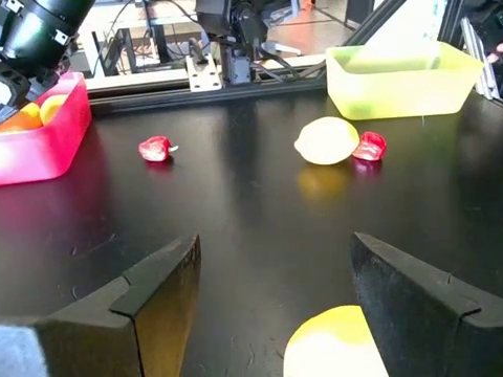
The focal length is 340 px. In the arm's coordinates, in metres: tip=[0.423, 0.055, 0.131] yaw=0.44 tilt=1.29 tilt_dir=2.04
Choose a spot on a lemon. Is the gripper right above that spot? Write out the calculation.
Lemon: at (331, 349)
Spot straight below the gripper: below the image
Offset right in the image ≈ 0.024 m
Offset up in the image ≈ 0.014 m
Image right, in the arm's axes = (cos(yaw), sin(yaw)) = (cos(0.44), sin(0.44)) = (0.905, 0.426)
Image up, in the arm's axes = (-sin(yaw), cos(yaw)) = (-0.426, 0.905)
Move = offset right · image right + offset up · image up = 0.024 · (0.905, 0.426) + 0.014 · (-0.426, 0.905) = (0.016, 0.023) m
Goal = tip + move = (0.423, 0.055) + (0.016, 0.023) = (0.439, 0.078) m
Length of the move = √(0.016² + 0.023²) = 0.028 m
Lined up (within 0.02 m)? 0.028 ≥ 0.02, so no
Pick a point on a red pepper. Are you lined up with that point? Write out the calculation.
Red pepper: at (370, 151)
Spot straight below the gripper: below the image
Offset right in the image ≈ 0.117 m
Offset up in the image ≈ 0.260 m
Image right, in the arm's axes = (cos(yaw), sin(yaw)) = (cos(0.44), sin(0.44)) = (0.905, 0.426)
Image up, in the arm's axes = (-sin(yaw), cos(yaw)) = (-0.426, 0.905)
Move = offset right · image right + offset up · image up = 0.117 · (0.905, 0.426) + 0.260 · (-0.426, 0.905) = (-0.005, 0.285) m
Goal = tip + move = (0.423, 0.055) + (-0.005, 0.285) = (0.418, 0.340) m
Length of the move = √((-0.005)² + 0.285²) = 0.285 m
Lined up (within 0.02 m)? 0.285 ≥ 0.02, so no
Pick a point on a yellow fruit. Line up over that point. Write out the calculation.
Yellow fruit: at (328, 140)
Spot straight below the gripper: below the image
Offset right in the image ≈ 0.068 m
Offset up in the image ≈ 0.254 m
Image right, in the arm's axes = (cos(yaw), sin(yaw)) = (cos(0.44), sin(0.44)) = (0.905, 0.426)
Image up, in the arm's axes = (-sin(yaw), cos(yaw)) = (-0.426, 0.905)
Move = offset right · image right + offset up · image up = 0.068 · (0.905, 0.426) + 0.254 · (-0.426, 0.905) = (-0.047, 0.259) m
Goal = tip + move = (0.423, 0.055) + (-0.047, 0.259) = (0.376, 0.314) m
Length of the move = √((-0.047)² + 0.259²) = 0.263 m
Lined up already (within 0.02 m)? 0.263 ≥ 0.02, so no
